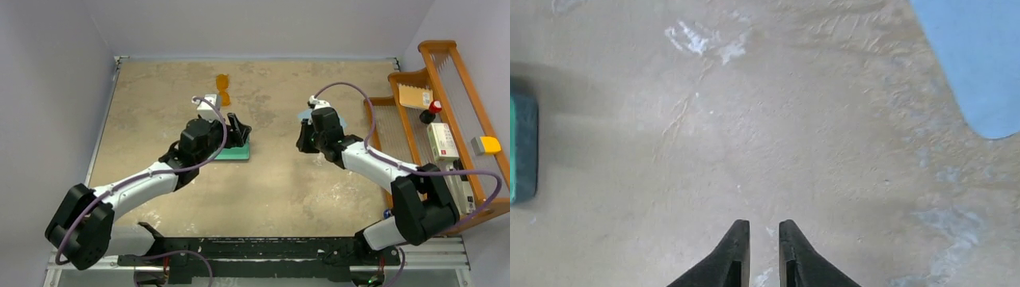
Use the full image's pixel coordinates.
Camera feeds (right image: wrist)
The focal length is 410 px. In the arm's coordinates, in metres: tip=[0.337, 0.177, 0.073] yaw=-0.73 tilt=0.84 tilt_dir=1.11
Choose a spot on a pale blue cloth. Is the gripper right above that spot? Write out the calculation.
Pale blue cloth: at (1009, 14)
Spot straight below the gripper: (799, 205)
Gap right in the image ≈ 0.092 m
Gap up in the image ≈ 0.085 m
Image right, in the arm's axes = (cos(yaw), sin(yaw)) = (cos(-0.73), sin(-0.73)) = (0.745, -0.667)
Image up, in the arm's axes = (-sin(yaw), cos(yaw)) = (0.667, 0.745)
Move = gap right * image right + gap up * image up = 0.092 * (0.745, -0.667) + 0.085 * (0.667, 0.745) = (0.125, 0.002) m
Target = tip + move = (0.337, 0.177) + (0.125, 0.002) = (0.462, 0.179) m
Length of the move = sqrt(0.125^2 + 0.002^2) = 0.125 m
Lined up (within 0.02 m)? 0.125 >= 0.02, so no
